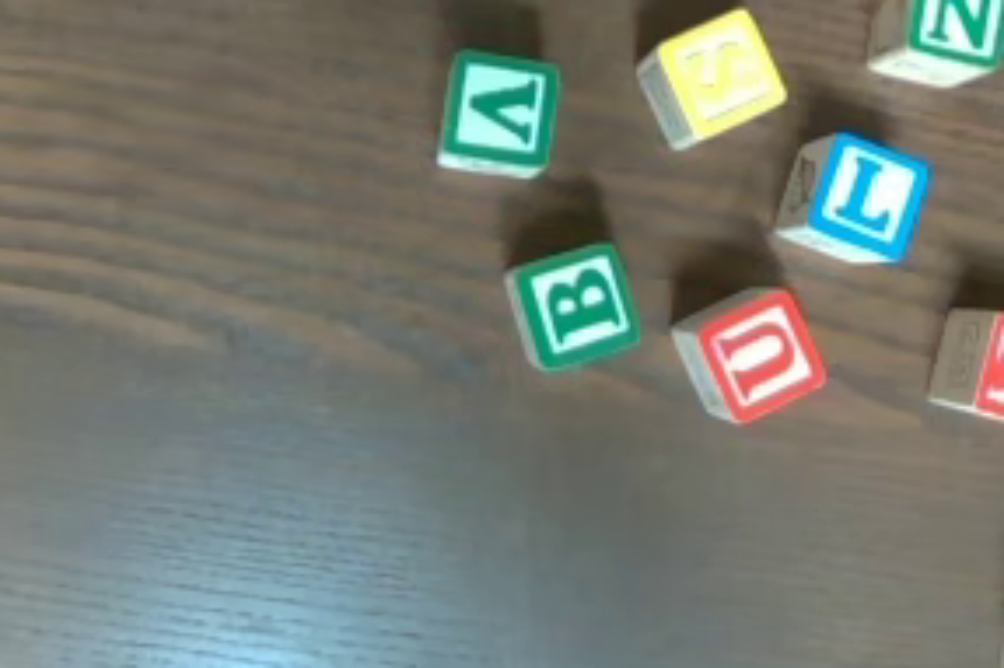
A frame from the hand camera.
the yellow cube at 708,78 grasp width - 3.7 cm
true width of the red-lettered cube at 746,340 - 3.6 cm
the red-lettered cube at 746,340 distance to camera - 32.4 cm
